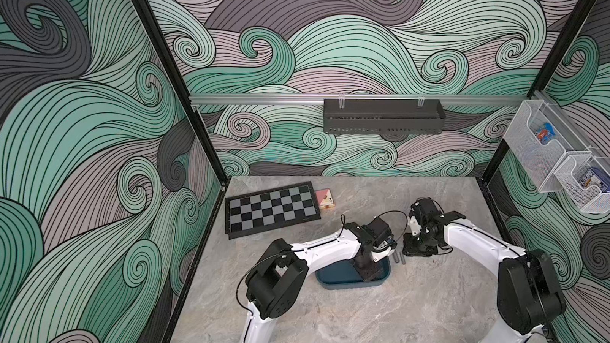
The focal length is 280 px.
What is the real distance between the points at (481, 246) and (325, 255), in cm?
31.9
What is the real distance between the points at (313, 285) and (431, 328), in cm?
39.0
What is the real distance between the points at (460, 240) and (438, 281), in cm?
36.6
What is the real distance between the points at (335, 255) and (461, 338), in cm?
50.7
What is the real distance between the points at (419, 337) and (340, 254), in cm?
41.8
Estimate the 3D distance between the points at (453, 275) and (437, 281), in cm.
6.1
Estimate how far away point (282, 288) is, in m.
0.50
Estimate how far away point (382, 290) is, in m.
0.91
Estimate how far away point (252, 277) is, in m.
0.54
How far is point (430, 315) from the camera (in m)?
0.86
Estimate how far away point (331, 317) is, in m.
0.85
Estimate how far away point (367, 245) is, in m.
0.67
